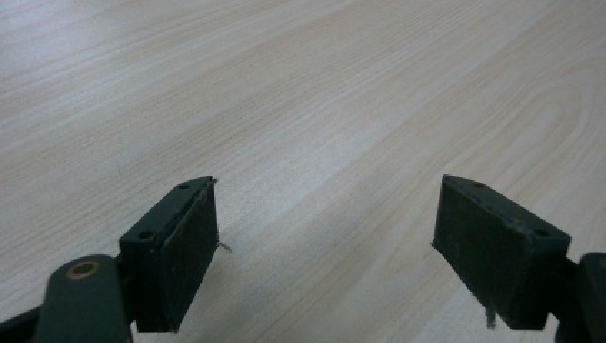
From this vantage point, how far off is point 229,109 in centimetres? 14.4
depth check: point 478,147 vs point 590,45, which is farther point 590,45
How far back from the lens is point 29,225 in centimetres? 10.9
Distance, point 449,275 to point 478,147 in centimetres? 6.9
